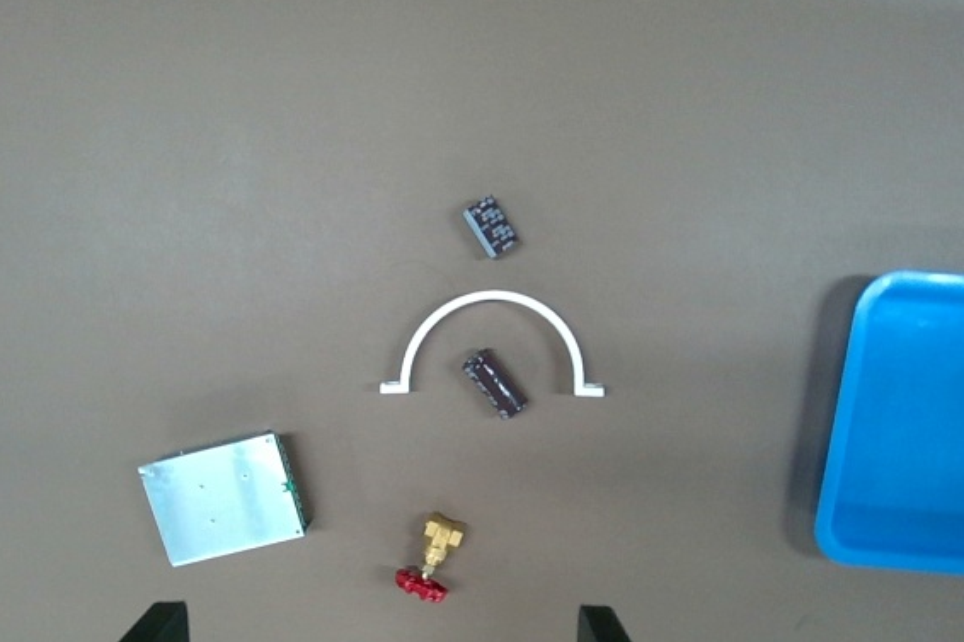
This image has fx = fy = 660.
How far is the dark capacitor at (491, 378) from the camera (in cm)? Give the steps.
True size ≈ 6.7 cm
Endpoints: (471, 354), (519, 411)
Apparent size = √((519 − 471)² + (411 − 354)²) = 75 px
Depth = focal length × true size / apparent size = 660 × 6.7 / 75 = 59.0 cm
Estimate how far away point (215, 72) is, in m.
0.57
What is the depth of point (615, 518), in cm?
62.5
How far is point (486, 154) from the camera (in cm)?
57.5
